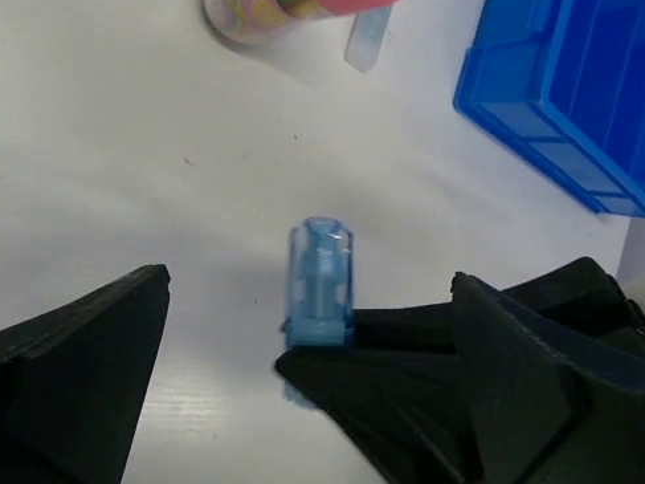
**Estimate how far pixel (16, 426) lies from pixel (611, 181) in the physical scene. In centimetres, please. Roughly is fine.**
55

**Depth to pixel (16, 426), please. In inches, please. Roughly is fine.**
3

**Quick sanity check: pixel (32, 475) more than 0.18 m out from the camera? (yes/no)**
No

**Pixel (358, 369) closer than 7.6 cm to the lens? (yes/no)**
No

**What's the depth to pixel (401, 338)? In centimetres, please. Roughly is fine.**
20

